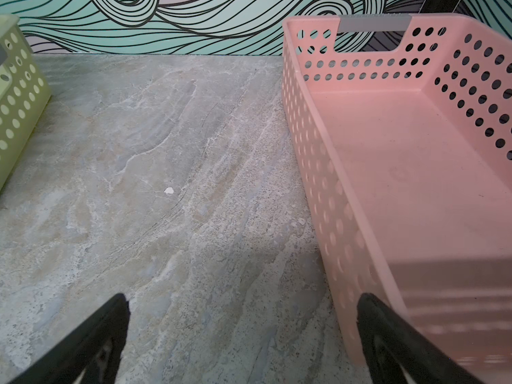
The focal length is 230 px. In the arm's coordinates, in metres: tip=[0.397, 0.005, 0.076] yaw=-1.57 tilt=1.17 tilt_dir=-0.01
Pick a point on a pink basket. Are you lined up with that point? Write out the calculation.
Pink basket: at (420, 187)
Spot straight below the gripper: (237, 337)
Offset right in the picture ≈ 0.169 m
Offset up in the picture ≈ 0.112 m
Picture right, in the arm's axes = (cos(yaw), sin(yaw)) = (cos(-1.57), sin(-1.57)) = (0.001, -1.000)
Picture up, in the arm's axes = (-sin(yaw), cos(yaw)) = (1.000, 0.001)
Move = offset right × picture right + offset up × picture up = 0.169 × (0.001, -1.000) + 0.112 × (1.000, 0.001) = (0.112, -0.169) m
New position = tip + move = (0.397, 0.005) + (0.112, -0.169) = (0.509, -0.164) m
Distance to move = √(0.112² + (-0.169)²) = 0.203 m
Lined up (within 0.02 m)? 0.203 ≥ 0.02, so no
